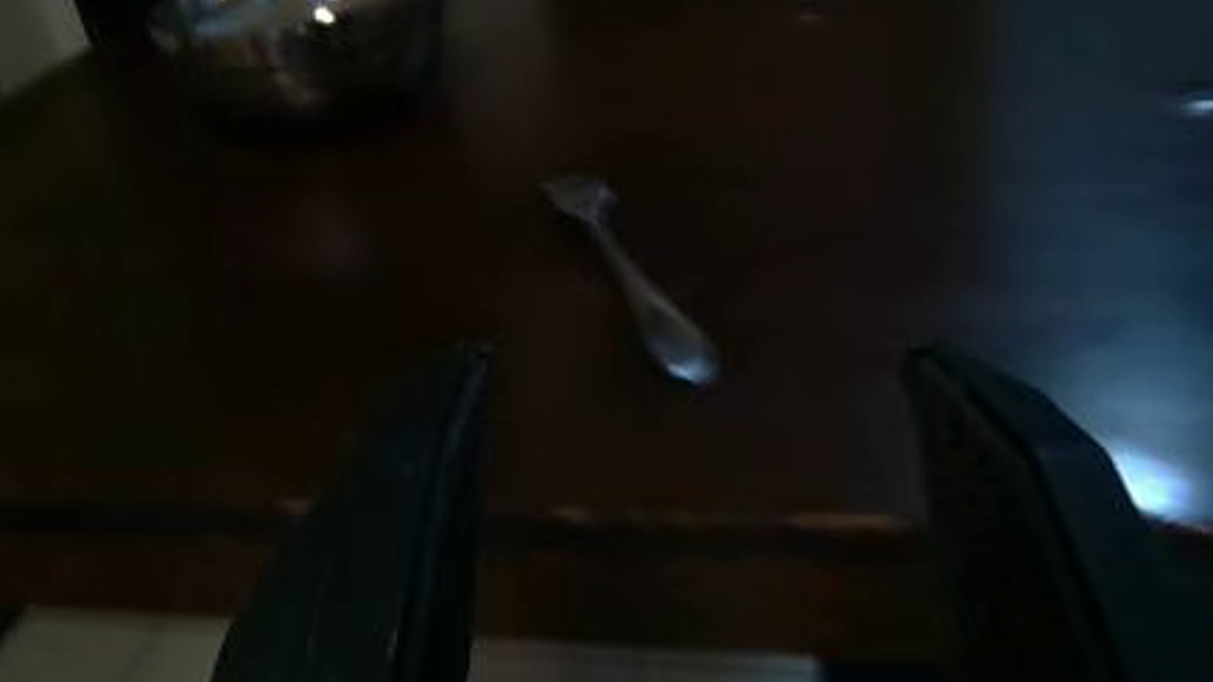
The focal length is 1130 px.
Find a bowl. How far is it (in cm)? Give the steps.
Location: (317, 34)
Endpoints: (179, 69), (439, 4)
Size in the image = √((439 − 179)² + (69 − 4)²) = 268 px
True size ≈ 14.4 cm
Distance = focal length × true size / size in the image = 1130 × 14.4 / 268 = 60.7 cm
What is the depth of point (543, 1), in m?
0.798
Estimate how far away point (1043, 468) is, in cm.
8.3
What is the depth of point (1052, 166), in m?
0.446
